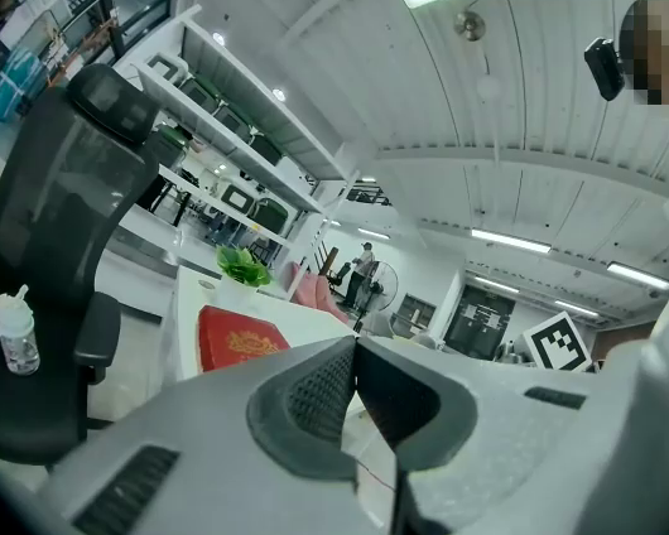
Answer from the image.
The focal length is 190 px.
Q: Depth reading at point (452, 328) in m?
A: 5.10 m
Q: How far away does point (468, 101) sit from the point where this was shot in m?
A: 1.08 m
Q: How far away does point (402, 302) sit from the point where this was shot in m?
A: 4.53 m
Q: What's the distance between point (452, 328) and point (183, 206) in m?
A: 6.99 m
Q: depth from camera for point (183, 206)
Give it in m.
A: 2.39 m
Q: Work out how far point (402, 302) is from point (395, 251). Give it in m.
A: 1.37 m
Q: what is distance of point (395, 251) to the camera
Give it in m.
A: 4.97 m
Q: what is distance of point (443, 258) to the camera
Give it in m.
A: 4.24 m
